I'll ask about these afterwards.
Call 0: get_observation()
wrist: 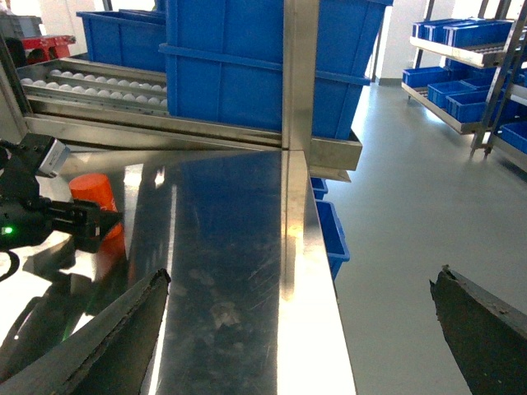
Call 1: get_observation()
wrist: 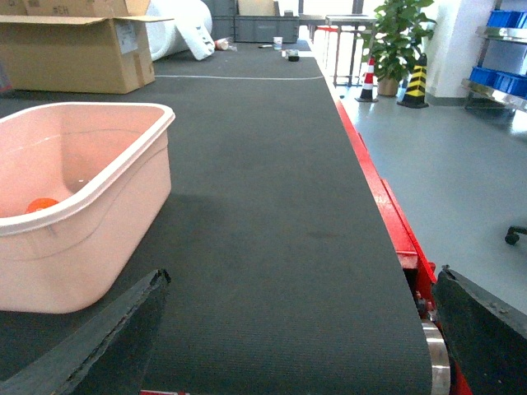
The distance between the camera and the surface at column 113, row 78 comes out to 118.0 centimeters.
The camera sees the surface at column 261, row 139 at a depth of 82.6 centimeters.
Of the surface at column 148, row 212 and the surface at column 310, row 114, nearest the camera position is the surface at column 148, row 212.
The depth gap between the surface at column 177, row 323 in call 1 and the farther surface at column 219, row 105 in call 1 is 75.2 centimeters.
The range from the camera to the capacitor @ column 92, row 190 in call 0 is 41.5 centimeters.
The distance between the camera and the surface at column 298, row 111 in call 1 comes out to 103.7 centimeters.
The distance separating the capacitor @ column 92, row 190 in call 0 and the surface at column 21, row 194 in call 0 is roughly 8.0 centimeters.
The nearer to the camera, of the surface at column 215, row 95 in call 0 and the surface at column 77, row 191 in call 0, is the surface at column 77, row 191 in call 0.
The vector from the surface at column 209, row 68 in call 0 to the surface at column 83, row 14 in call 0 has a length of 61.6 centimeters.
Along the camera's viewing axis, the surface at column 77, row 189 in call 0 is 40.9 centimeters out.
